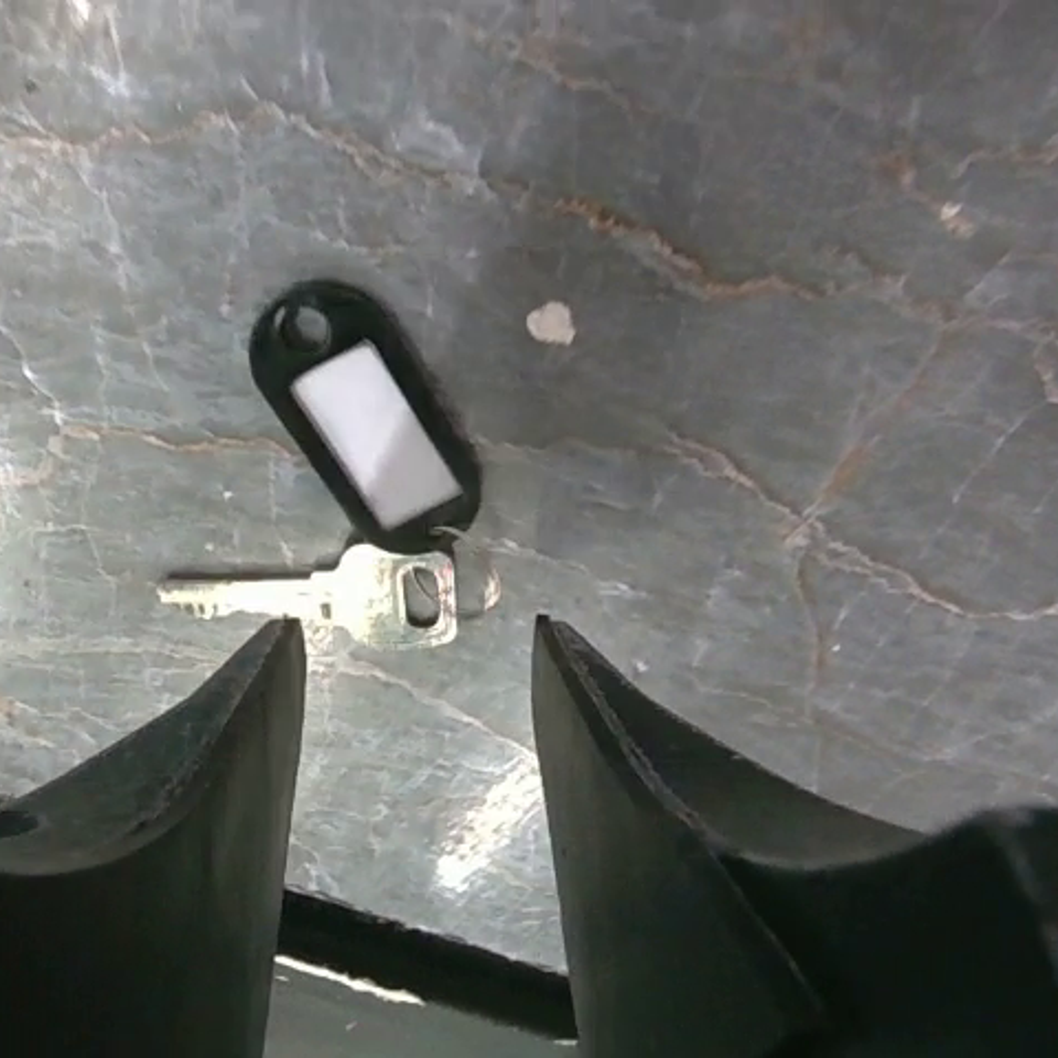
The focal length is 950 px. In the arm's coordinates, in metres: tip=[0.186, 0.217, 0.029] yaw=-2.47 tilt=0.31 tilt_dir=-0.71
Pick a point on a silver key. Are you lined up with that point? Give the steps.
Silver key: pixel (311, 594)
Spot straight below the gripper: (424, 575)
Offset right in the picture ≈ -0.020 m
Offset up in the picture ≈ -0.004 m
Picture right, in the arm's axes = (cos(yaw), sin(yaw)) = (cos(-2.47), sin(-2.47)) = (-0.783, -0.622)
Picture up, in the arm's axes = (-sin(yaw), cos(yaw)) = (0.622, -0.783)
Move = offset right × picture right + offset up × picture up = -0.020 × (-0.783, -0.622) + (-0.004) × (0.622, -0.783) = (0.013, 0.016) m
New position = tip + move = (0.186, 0.217) + (0.013, 0.016) = (0.199, 0.233) m
Length of the move = √(0.013² + 0.016²) = 0.021 m
Lined up (within 0.02 m)? 0.021 ≥ 0.02, so no
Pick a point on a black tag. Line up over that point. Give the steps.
Black tag: pixel (364, 428)
Spot straight below the gripper: (424, 575)
Offset right in the picture ≈ -0.008 m
Offset up in the picture ≈ 0.030 m
Picture right, in the arm's axes = (cos(yaw), sin(yaw)) = (cos(-2.47), sin(-2.47)) = (-0.783, -0.622)
Picture up, in the arm's axes = (-sin(yaw), cos(yaw)) = (0.622, -0.783)
Move = offset right × picture right + offset up × picture up = -0.008 × (-0.783, -0.622) + 0.030 × (0.622, -0.783) = (0.025, -0.019) m
New position = tip + move = (0.186, 0.217) + (0.025, -0.019) = (0.211, 0.198) m
Length of the move = √(0.025² + (-0.019)²) = 0.031 m
Lined up to begin with (within 0.02 m)? 0.031 ≥ 0.02, so no
